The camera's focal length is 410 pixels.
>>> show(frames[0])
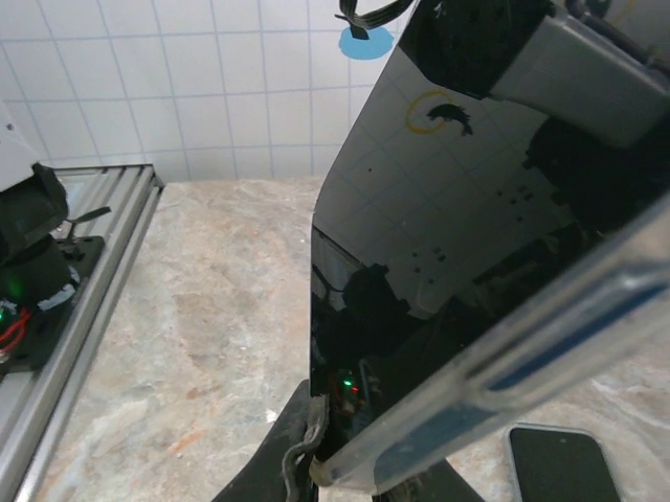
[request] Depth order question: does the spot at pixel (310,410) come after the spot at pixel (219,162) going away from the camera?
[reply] no
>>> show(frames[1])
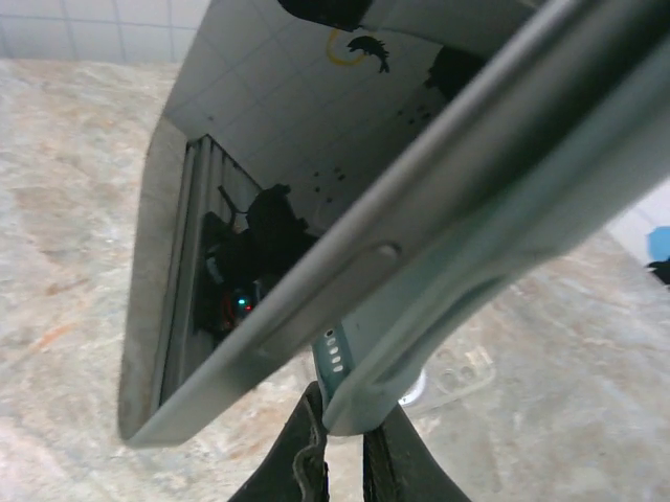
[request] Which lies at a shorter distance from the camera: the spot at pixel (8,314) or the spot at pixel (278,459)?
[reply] the spot at pixel (278,459)
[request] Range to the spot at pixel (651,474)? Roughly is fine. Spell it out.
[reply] three hundred ten millimetres
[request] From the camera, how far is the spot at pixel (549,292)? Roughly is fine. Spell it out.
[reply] four hundred twenty-three millimetres
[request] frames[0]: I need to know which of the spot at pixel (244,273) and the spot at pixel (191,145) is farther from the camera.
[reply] the spot at pixel (191,145)
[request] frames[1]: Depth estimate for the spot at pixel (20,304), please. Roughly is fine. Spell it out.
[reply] three hundred one millimetres
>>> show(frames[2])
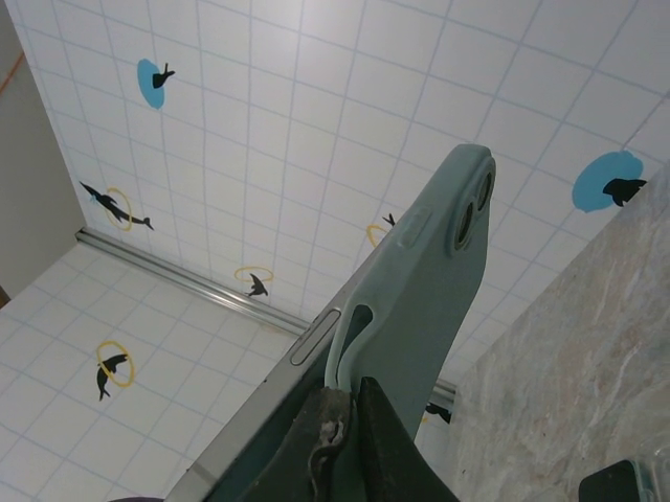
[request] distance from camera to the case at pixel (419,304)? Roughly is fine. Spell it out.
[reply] one hundred sixteen millimetres
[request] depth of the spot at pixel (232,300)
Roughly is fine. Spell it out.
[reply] nine hundred thirty-four millimetres
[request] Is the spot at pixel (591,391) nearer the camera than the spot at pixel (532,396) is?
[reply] yes
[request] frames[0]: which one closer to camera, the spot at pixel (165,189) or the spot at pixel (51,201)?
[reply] the spot at pixel (51,201)
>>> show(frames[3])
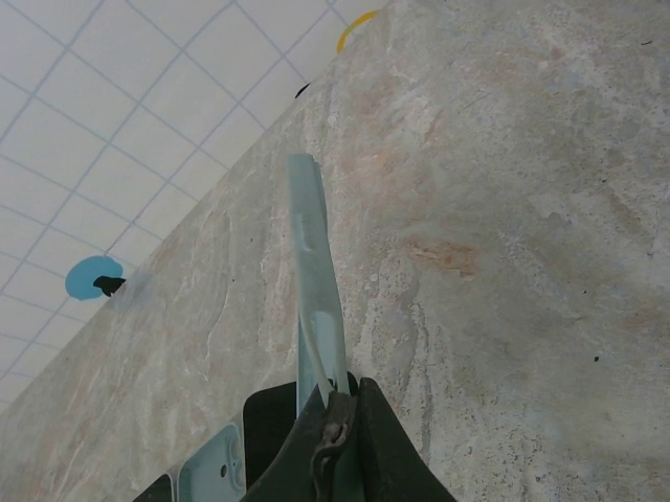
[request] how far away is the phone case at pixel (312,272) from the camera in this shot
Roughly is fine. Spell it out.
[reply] one hundred five millimetres
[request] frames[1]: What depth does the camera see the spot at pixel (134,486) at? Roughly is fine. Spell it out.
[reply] two hundred forty millimetres
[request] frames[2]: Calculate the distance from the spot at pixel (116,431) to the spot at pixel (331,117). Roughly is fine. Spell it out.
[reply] six hundred seventy-two millimetres
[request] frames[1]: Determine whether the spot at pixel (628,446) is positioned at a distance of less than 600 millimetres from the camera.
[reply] yes
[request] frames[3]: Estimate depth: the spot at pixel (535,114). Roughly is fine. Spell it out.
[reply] two hundred forty-six millimetres
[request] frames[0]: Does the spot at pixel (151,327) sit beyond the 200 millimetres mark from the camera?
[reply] yes
